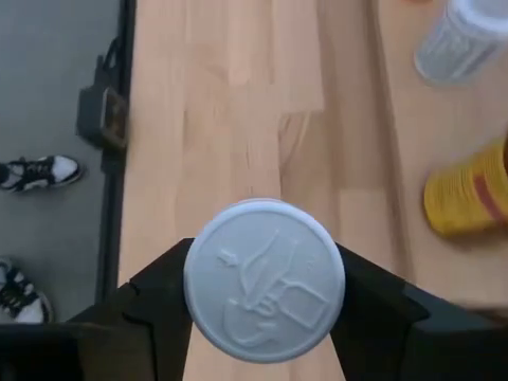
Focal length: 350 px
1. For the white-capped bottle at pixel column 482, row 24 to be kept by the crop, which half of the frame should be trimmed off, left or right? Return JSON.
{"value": "left"}
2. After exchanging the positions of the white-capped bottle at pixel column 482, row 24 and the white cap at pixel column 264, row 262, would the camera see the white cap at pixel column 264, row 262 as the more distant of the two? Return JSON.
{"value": "yes"}
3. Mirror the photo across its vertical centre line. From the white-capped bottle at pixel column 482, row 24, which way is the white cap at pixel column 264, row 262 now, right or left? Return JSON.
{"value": "right"}
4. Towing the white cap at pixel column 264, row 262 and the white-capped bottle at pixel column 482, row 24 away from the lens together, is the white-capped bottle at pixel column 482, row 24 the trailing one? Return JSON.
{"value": "no"}
